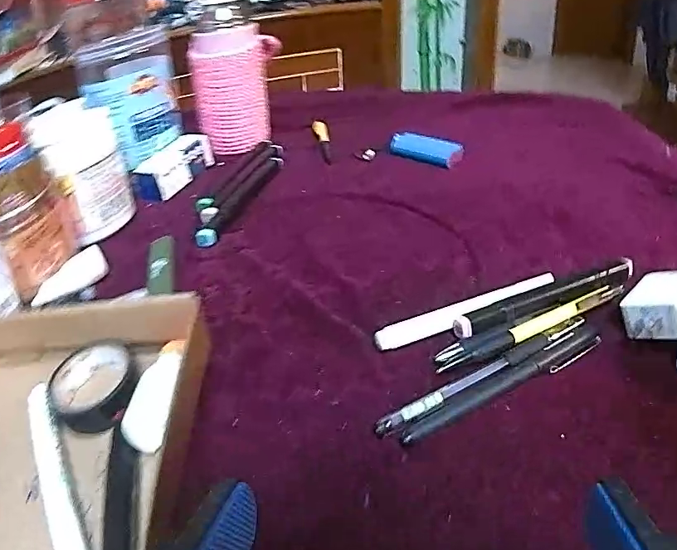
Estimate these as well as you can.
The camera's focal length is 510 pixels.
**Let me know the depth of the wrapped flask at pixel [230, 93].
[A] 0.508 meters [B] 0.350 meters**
A

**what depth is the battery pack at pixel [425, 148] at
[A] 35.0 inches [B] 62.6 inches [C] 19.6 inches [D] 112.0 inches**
C

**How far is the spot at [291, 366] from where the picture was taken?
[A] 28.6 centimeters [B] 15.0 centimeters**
A

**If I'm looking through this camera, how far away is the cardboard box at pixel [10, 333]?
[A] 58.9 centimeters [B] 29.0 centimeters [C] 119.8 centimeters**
B

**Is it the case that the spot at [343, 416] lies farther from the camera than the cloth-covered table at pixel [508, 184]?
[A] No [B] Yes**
A

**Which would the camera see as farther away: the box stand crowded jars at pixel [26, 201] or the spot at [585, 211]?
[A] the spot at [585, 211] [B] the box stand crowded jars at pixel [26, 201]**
A

